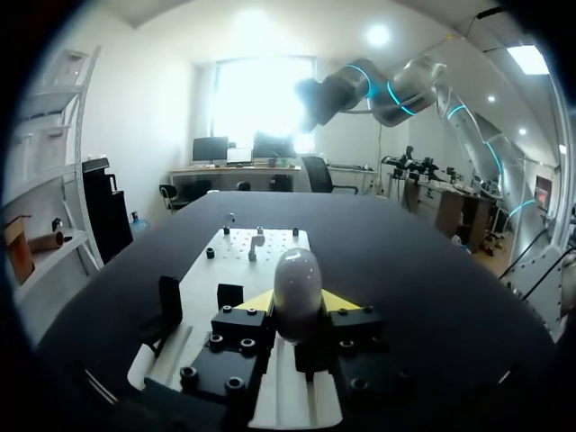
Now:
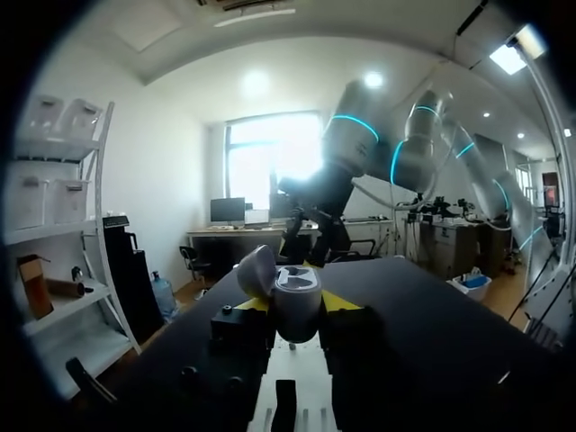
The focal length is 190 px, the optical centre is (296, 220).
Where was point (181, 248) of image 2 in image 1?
[161, 187]
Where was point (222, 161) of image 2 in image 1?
[209, 101]
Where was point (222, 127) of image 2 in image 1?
[212, 67]
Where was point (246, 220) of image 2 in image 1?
[228, 159]
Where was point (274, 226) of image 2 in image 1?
[256, 165]
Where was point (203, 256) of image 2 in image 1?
[183, 194]
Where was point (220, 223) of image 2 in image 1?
[202, 162]
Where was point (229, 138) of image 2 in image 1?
[218, 78]
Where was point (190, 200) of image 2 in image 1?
[173, 139]
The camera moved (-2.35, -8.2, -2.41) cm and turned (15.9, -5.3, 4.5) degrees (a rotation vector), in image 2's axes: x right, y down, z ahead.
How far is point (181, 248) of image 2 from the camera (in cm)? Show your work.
Same point in image 1: (161, 187)
Lens distortion: too large to triangulate
Estimated depth ≈ 170.5 cm
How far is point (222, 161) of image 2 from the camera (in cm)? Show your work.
Same point in image 1: (209, 101)
Lens distortion: too large to triangulate
Estimated depth ≈ 289.2 cm
